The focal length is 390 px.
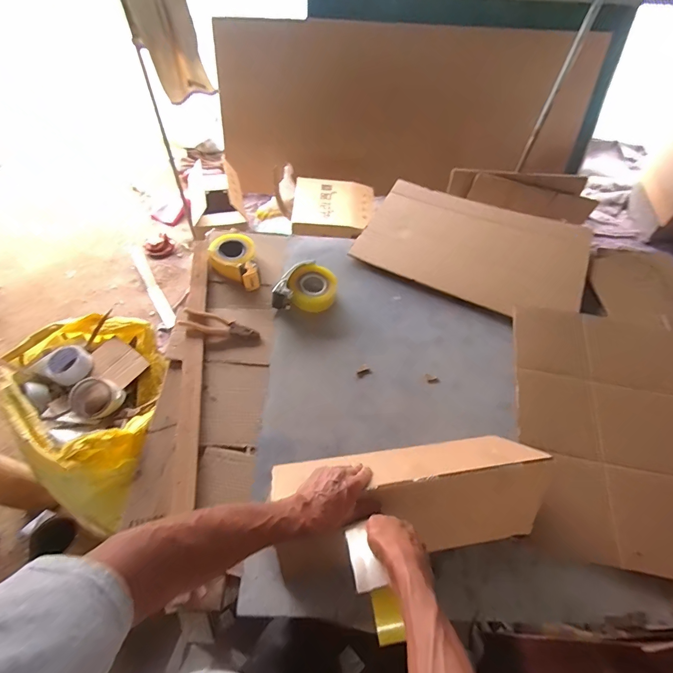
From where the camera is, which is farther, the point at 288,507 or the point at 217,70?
the point at 217,70

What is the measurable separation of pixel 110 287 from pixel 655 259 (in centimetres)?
225.2

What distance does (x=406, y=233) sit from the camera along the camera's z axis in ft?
3.795

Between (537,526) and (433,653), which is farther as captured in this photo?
(537,526)

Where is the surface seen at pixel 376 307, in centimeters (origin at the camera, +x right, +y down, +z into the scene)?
(10.9, -8.0, 105.6)

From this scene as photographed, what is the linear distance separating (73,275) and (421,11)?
2128 mm

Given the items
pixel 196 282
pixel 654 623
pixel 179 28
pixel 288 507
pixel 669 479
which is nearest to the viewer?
pixel 288 507

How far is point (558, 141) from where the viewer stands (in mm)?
2249

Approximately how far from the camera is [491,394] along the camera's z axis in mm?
888

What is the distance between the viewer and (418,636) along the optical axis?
0.331 m

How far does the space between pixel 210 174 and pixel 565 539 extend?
6.670 ft

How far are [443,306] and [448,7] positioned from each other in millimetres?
1699

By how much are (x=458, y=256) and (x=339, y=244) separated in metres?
0.353

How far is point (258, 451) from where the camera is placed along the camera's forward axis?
2.666ft

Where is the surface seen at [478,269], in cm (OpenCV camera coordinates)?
(40.9, -19.3, 111.9)

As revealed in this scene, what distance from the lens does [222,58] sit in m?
1.865

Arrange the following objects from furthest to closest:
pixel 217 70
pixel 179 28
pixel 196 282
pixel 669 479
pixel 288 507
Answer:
1. pixel 217 70
2. pixel 179 28
3. pixel 196 282
4. pixel 669 479
5. pixel 288 507

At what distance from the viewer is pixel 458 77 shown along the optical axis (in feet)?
6.956

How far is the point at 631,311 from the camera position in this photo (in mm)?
995

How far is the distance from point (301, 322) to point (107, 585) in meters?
0.740

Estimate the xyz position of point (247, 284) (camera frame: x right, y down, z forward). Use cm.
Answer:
(-23.4, -13.6, 101.8)

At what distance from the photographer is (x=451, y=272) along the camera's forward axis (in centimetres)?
110.7
